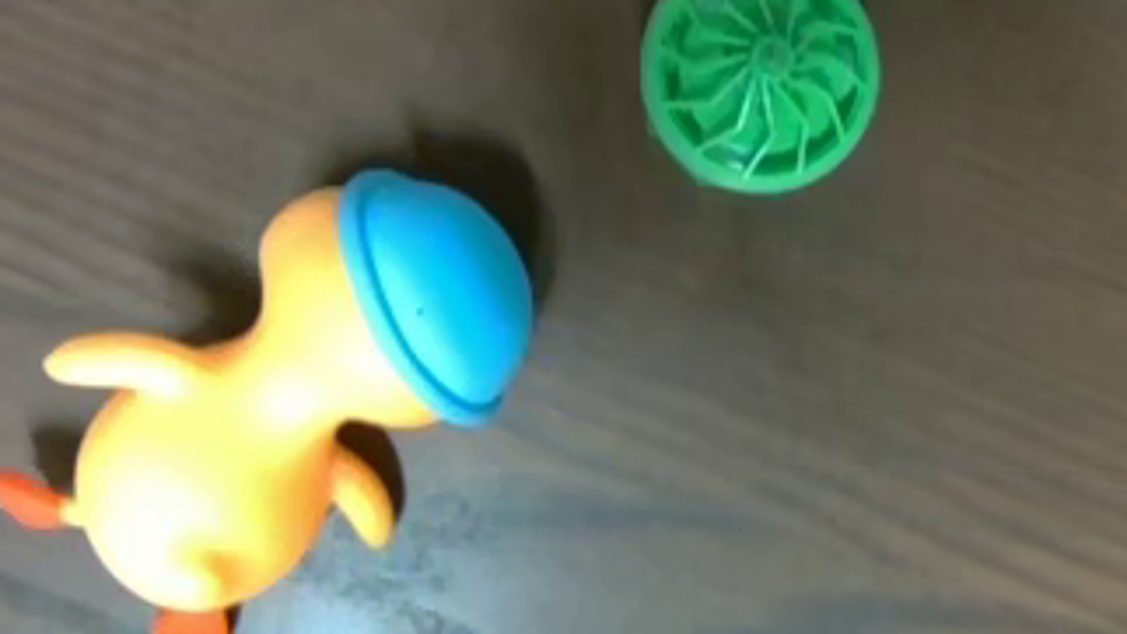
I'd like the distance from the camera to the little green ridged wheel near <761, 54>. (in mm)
around 238 millimetres

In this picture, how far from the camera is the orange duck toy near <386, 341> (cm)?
around 21.3 centimetres

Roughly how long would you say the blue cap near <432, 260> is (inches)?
around 2.0 inches

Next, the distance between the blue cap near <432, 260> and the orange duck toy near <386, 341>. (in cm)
around 1.8 centimetres

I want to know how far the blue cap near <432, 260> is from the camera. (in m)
around 0.216 metres

